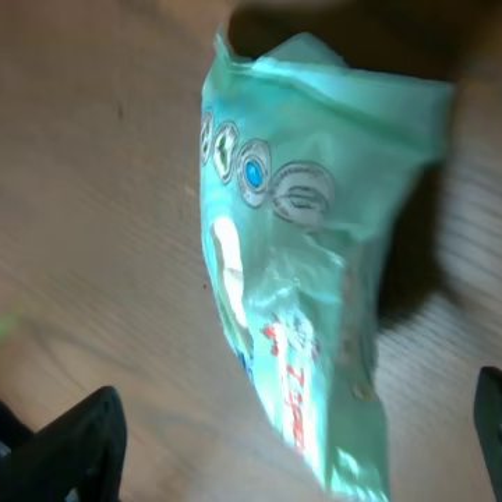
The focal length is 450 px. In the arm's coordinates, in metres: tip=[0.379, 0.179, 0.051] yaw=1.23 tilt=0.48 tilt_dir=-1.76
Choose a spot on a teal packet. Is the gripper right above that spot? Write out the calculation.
Teal packet: at (322, 134)
Spot straight below the gripper: (316, 368)
Gap right in the image ≈ -0.008 m
Gap up in the image ≈ 0.051 m
Image right, in the arm's axes = (cos(yaw), sin(yaw)) = (cos(1.23), sin(1.23)) = (0.334, 0.942)
Image up, in the arm's axes = (-sin(yaw), cos(yaw)) = (-0.942, 0.334)
Move = gap right · image right + gap up · image up = -0.008 · (0.334, 0.942) + 0.051 · (-0.942, 0.334) = (-0.051, 0.009) m
Target = tip + move = (0.379, 0.179) + (-0.051, 0.009) = (0.328, 0.188) m
Length of the move = √((-0.051)² + 0.009²) = 0.052 m
Lined up (within 0.02 m)? 0.052 ≥ 0.02, so no
